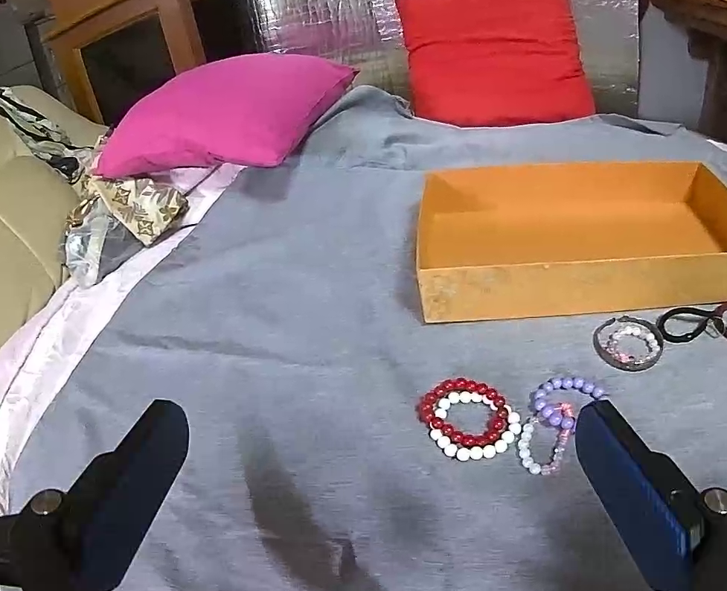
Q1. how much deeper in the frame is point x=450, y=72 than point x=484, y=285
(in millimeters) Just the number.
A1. 502

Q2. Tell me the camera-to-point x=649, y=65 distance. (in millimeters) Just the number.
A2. 917

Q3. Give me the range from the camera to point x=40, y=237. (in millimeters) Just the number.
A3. 668

